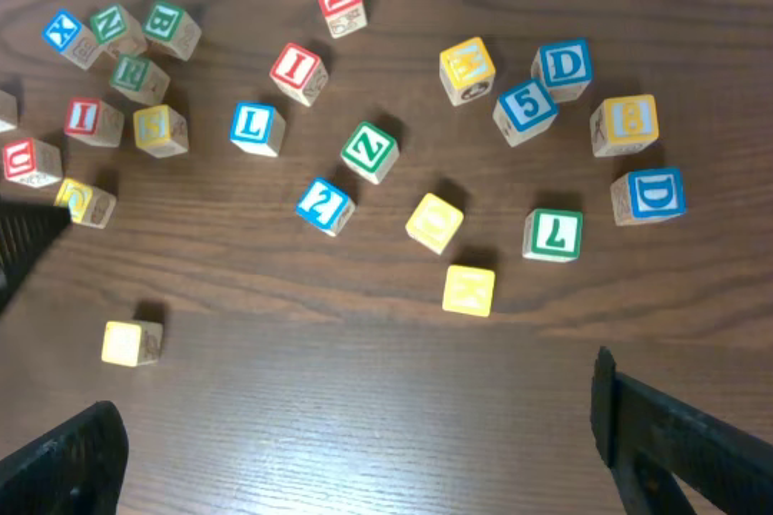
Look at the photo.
After swapping the positions of the blue-framed cube at (324, 206) and the yellow cube at (467, 292) in an editor, which side of the yellow cube at (467, 292) is the blue-framed cube at (324, 206) on, right or left?

right

Does nudging the yellow cube at (467, 292) on its left side, as the camera sees it, move it closer or farther, relative to the blue-framed cube at (324, 206)?

farther

Which has less clearance from the photo's bottom edge, the blue-framed cube at (324, 206) or the yellow cube at (467, 292)?

the yellow cube

After mirroring the image left-to-right, which would appear higher, the green-lettered cube at (371, 149) or the yellow cube at (467, 292)?

the green-lettered cube

